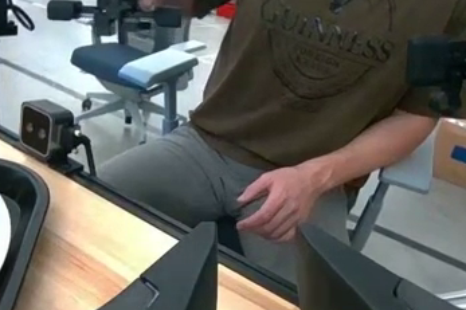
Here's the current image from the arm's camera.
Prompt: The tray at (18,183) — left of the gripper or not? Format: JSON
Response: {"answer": true}

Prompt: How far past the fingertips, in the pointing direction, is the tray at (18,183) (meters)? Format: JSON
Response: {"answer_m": 0.237}

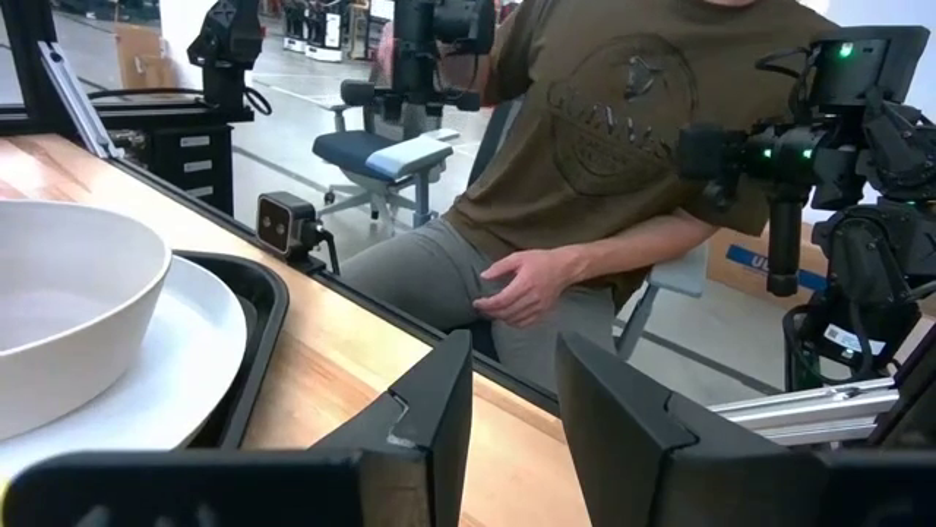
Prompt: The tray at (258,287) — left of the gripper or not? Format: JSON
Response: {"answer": true}

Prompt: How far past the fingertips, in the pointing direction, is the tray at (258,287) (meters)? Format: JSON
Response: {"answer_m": 0.233}

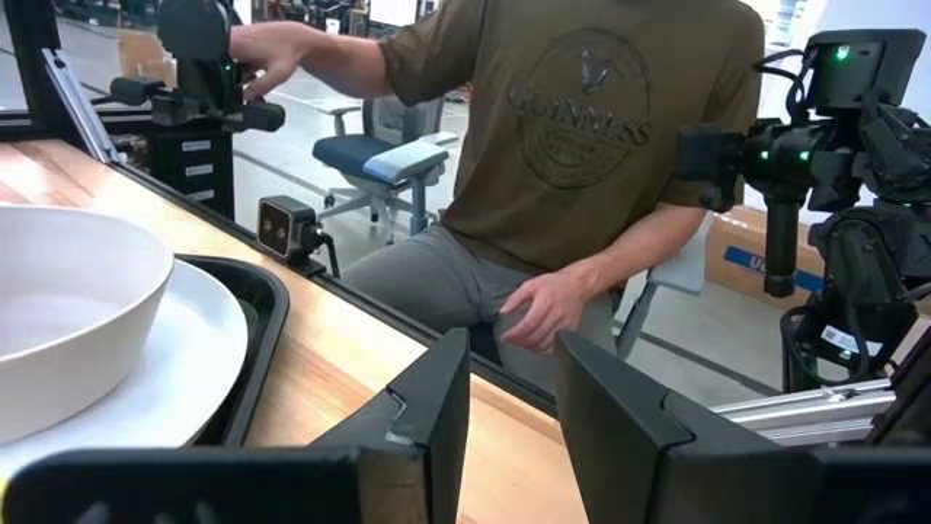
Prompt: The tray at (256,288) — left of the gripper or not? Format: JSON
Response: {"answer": true}

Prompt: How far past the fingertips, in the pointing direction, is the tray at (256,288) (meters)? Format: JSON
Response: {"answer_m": 0.235}

